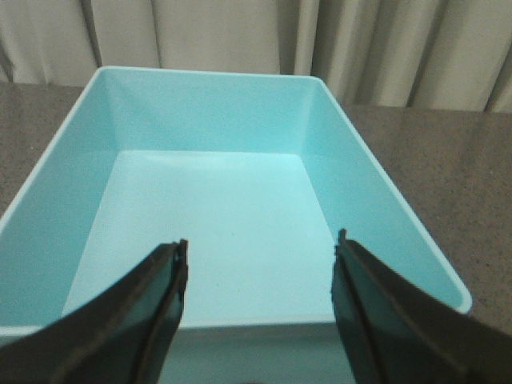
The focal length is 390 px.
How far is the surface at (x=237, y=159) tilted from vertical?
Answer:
89°
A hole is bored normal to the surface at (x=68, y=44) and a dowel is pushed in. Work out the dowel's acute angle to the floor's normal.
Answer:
83°
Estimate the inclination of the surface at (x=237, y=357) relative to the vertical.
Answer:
7°
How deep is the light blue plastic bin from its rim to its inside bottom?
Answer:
98 mm
